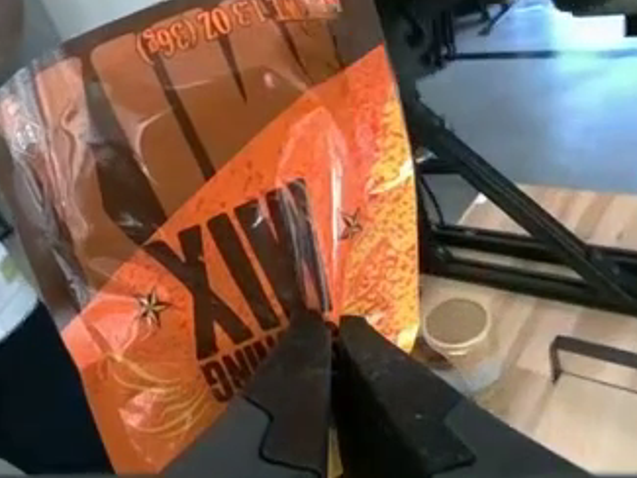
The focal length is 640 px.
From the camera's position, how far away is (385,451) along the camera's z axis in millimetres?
71

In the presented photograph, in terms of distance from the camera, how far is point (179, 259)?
10.6cm

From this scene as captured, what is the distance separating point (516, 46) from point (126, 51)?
3.345 meters

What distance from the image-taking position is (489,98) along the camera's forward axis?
2.813 metres

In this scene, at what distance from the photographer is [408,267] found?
122 millimetres

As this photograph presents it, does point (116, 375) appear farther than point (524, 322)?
No

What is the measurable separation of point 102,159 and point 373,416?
0.061 meters

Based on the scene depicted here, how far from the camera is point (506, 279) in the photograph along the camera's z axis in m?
0.719

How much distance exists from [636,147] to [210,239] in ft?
7.939

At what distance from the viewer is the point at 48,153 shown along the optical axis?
0.103 meters

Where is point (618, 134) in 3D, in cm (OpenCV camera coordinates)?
(106.4, -37.5, 233.3)

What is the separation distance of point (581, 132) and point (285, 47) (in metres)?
2.529

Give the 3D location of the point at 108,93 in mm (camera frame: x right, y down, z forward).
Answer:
(-35, -24, 101)

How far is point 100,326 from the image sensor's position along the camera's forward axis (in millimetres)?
107

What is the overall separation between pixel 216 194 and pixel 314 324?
2.8 centimetres

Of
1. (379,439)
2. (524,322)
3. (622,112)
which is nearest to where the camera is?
(379,439)

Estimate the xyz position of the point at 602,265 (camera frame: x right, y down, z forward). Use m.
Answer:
(0.274, 0.026, 0.635)

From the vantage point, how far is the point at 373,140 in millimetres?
118

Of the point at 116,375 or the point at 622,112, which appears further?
the point at 622,112

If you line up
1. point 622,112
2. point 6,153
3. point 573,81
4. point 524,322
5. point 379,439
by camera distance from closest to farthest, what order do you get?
point 379,439 < point 6,153 < point 524,322 < point 622,112 < point 573,81

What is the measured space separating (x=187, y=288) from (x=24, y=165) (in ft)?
0.115

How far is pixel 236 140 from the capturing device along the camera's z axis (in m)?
0.107

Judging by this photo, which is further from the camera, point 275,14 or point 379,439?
point 275,14
